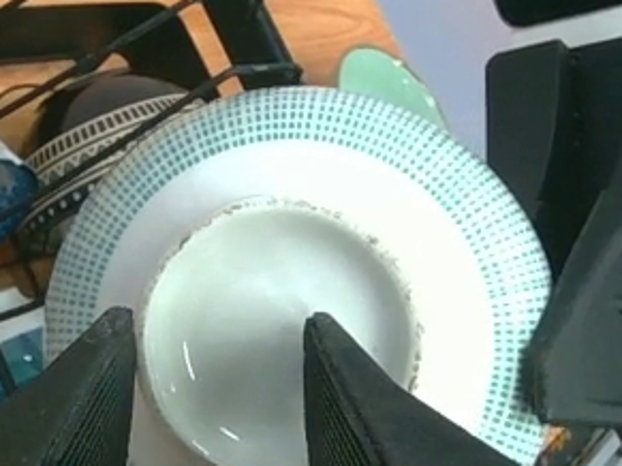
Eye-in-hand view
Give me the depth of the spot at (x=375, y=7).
806mm
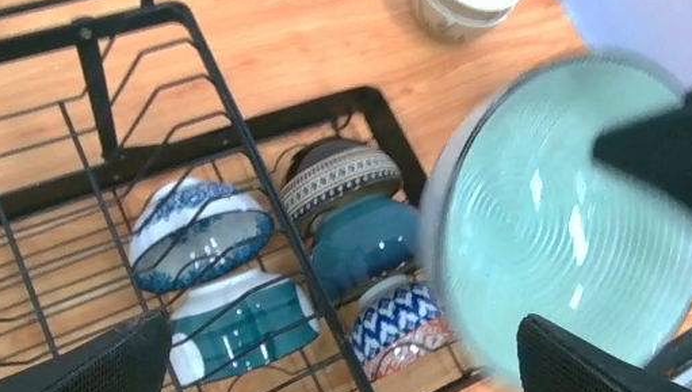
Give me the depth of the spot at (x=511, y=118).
195mm
